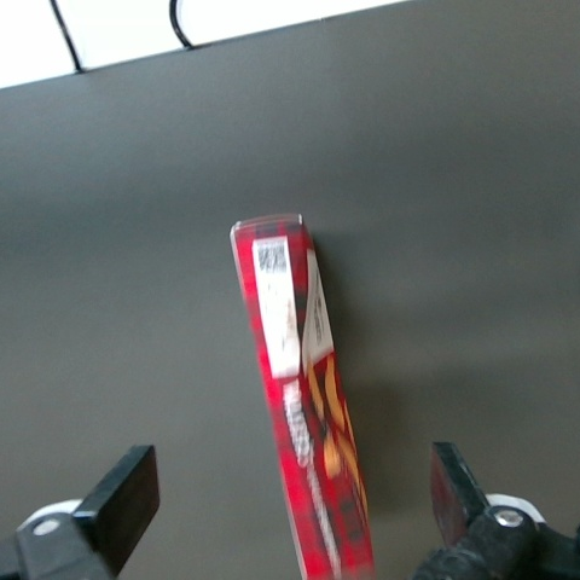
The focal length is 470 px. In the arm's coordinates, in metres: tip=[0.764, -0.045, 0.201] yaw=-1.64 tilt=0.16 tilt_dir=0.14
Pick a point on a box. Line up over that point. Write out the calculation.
Box: at (297, 387)
Spot straight below the gripper: (306, 393)
Error right in the image ≈ -0.004 m
Error up in the image ≈ 0.003 m
Image right, in the arm's axes = (cos(yaw), sin(yaw)) = (cos(-1.64), sin(-1.64)) = (-0.069, -0.998)
Image up, in the arm's axes = (-sin(yaw), cos(yaw)) = (0.998, -0.069)
Move = error right × image right + error up × image up = -0.004 × (-0.069, -0.998) + 0.003 × (0.998, -0.069) = (0.003, 0.004) m
Goal = tip + move = (0.764, -0.045) + (0.003, 0.004) = (0.767, -0.041) m
Distance to move = √(0.003² + 0.004²) = 0.005 m
Lined up to begin with (within 0.02 m)? 0.005 < 0.02, so yes
